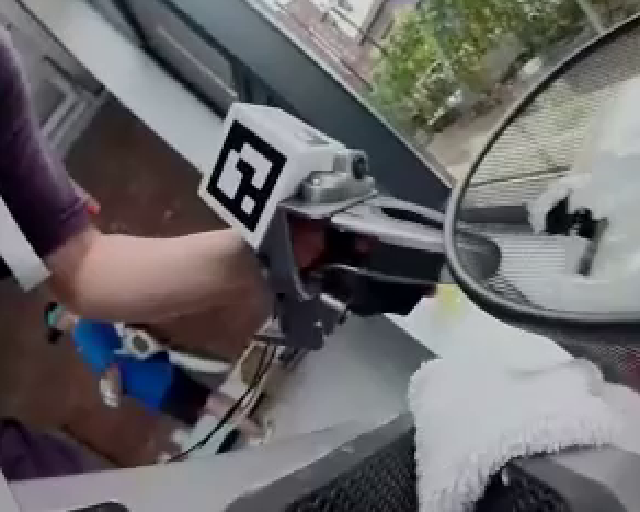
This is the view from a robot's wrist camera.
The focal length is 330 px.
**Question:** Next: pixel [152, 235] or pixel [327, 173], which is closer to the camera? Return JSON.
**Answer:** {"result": "pixel [327, 173]"}

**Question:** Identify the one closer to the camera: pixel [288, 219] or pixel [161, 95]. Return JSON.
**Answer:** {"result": "pixel [288, 219]"}

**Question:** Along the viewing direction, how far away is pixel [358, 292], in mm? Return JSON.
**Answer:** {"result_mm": 219}

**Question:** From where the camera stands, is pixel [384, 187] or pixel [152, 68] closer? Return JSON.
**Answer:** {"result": "pixel [384, 187]"}

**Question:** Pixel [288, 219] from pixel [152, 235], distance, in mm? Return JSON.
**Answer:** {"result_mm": 2459}

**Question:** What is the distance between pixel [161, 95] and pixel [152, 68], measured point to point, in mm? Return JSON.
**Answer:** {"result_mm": 134}

